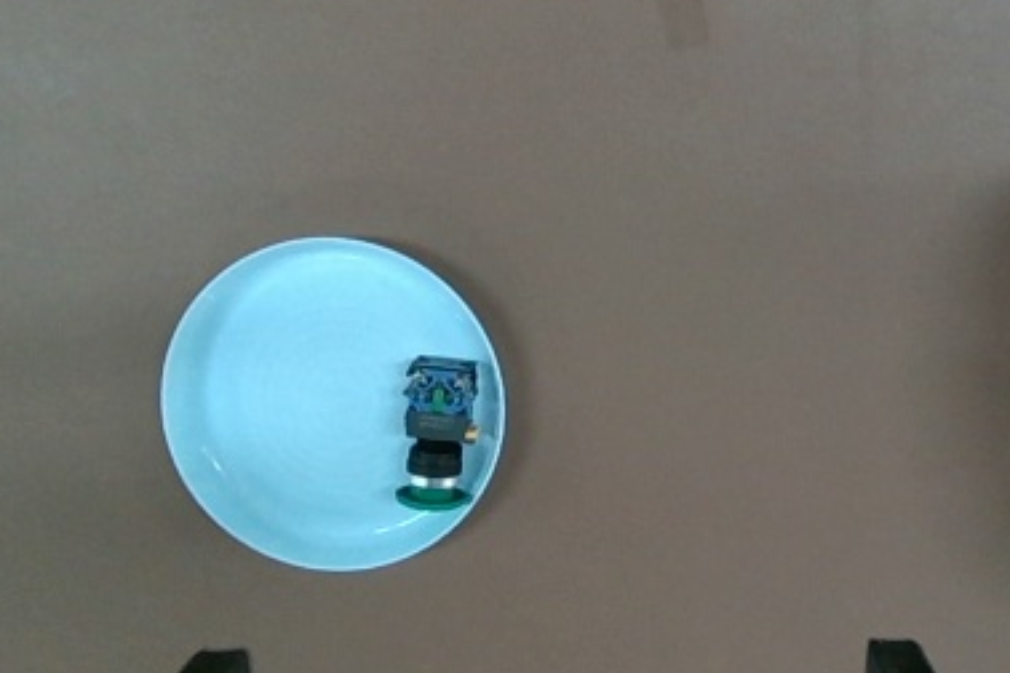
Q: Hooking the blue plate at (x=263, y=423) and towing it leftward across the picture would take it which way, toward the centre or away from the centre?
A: Away from the centre.
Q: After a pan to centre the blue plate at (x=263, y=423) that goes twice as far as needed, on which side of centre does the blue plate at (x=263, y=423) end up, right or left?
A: Right.
